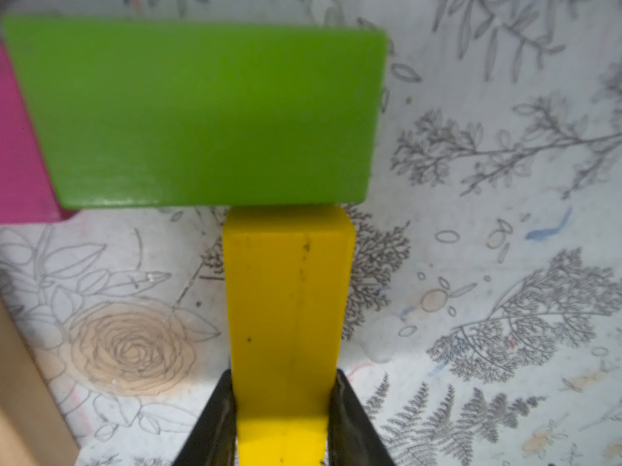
From the wrist camera view, is the green block seen at column 207, row 114 on the gripper's left side? Answer in JSON. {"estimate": true}
Is the green block seen at column 207, row 114 higher or lower than the gripper's aim point in the wrist camera, and by what distance (inches)? Round it. Answer in JSON. Use signs: + is down. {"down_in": -3}
